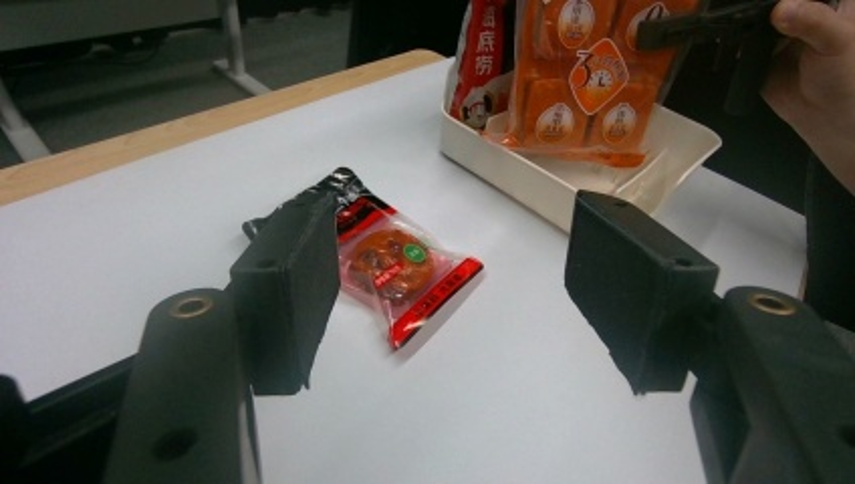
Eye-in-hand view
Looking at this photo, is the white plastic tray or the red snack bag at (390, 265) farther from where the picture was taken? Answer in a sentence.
Comparing how far the white plastic tray and the red snack bag at (390, 265) are from the camera, the farther is the white plastic tray.
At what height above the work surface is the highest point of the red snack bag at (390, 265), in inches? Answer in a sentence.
The top of the red snack bag at (390, 265) is 0.9 inches above the work surface.
